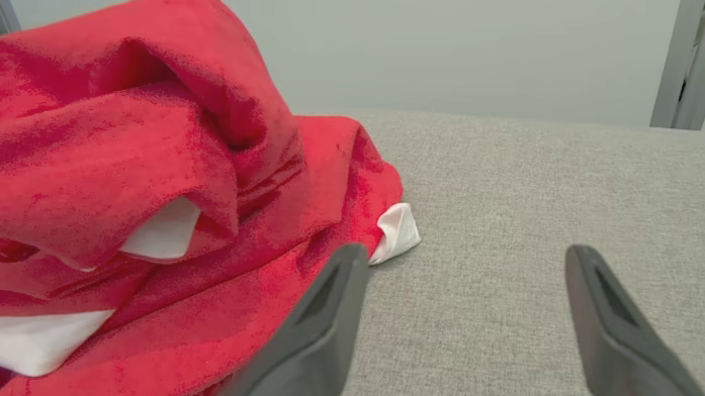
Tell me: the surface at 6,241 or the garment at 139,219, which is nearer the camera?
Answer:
The garment at 139,219
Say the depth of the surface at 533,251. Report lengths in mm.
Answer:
257 mm
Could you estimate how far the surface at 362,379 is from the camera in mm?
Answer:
208 mm
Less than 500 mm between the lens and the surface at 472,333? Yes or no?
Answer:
Yes
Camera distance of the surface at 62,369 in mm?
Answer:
198 mm
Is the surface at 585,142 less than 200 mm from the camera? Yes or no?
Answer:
No
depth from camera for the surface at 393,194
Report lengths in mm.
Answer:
282 mm
